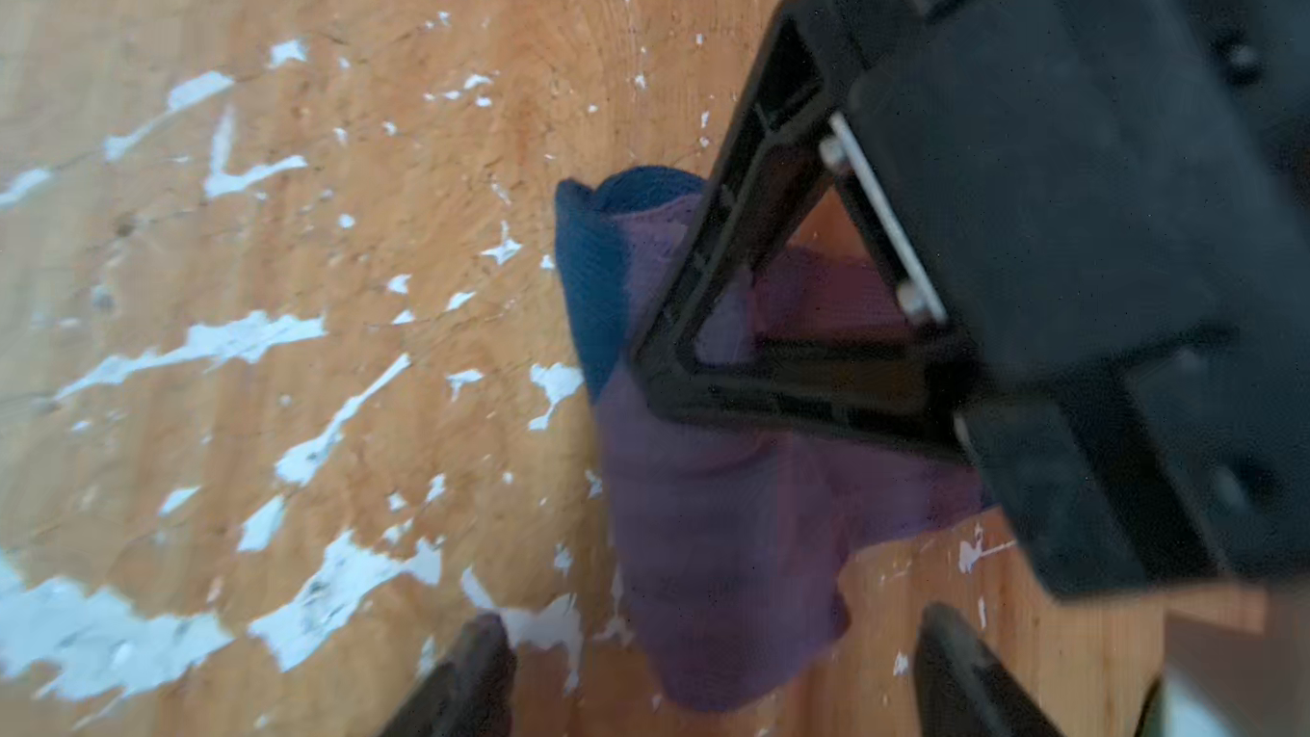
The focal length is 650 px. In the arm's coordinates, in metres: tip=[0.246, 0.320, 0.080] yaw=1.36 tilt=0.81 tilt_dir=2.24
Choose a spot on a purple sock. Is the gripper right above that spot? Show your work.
Purple sock: at (716, 565)
Where the gripper would land: (553, 542)
Error right in the image ≈ 0.022 m
Error up in the image ≈ 0.000 m
Image right, in the arm's axes = (cos(yaw), sin(yaw)) = (cos(1.36), sin(1.36)) = (0.209, 0.978)
Image up, in the arm's axes = (-sin(yaw), cos(yaw)) = (-0.978, 0.209)
Move = error right * image right + error up * image up = 0.022 * (0.209, 0.978) + 0.000 * (-0.978, 0.209) = (0.005, 0.022) m
Target = tip + move = (0.246, 0.320) + (0.005, 0.022) = (0.251, 0.342) m
Length of the move = sqrt(0.005^2 + 0.022^2) = 0.023 m
Lined up (within 0.02 m)? 0.023 >= 0.02, so no
